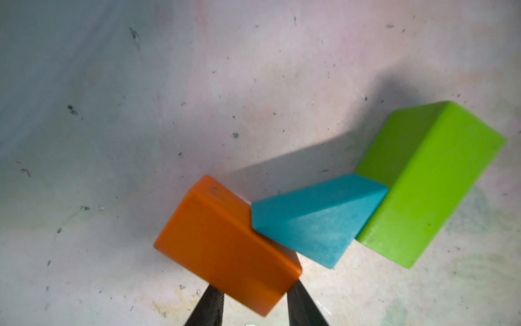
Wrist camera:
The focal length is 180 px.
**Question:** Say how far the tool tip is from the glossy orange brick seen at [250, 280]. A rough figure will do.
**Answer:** 2 cm.

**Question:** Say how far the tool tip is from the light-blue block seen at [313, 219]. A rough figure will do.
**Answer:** 4 cm.

